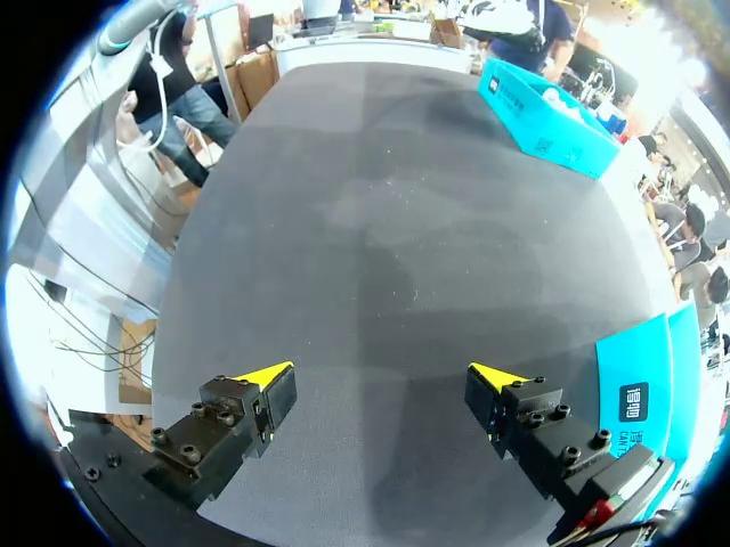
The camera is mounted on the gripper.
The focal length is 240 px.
Q: Quick one: depth of the surface at 454,259? Give it in cm.
A: 28.9
Q: How far apart, point to point, are the surface at 396,332 and the surface at 454,259? Give it in cm.
A: 11.7
Q: So is the surface at 396,332 further from the camera than 20 cm, would you say?
A: Yes
Q: How far into the scene is the surface at 221,333, counting from the camera? Give it in cm.
A: 23.4
